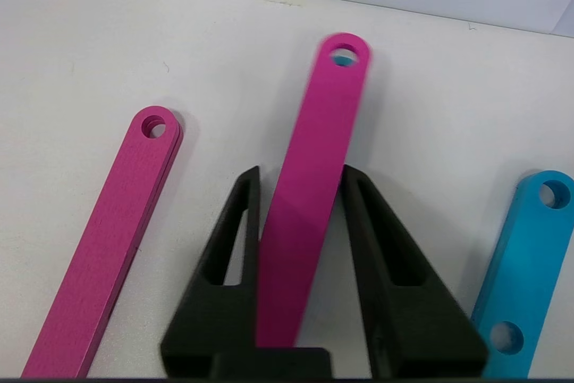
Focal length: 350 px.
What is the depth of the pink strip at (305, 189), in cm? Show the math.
Real size ≈ 1.9 cm
Endpoints: (277, 182), (335, 198)
Size in the image = √((335 - 277)² + (198 - 182)²) = 60 px
Depth = focal length · real size / size in the image = 350 · 1.9 / 60 = 11.1 cm
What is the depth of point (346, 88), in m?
0.117
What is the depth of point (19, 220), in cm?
12.6
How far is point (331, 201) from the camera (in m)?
0.110
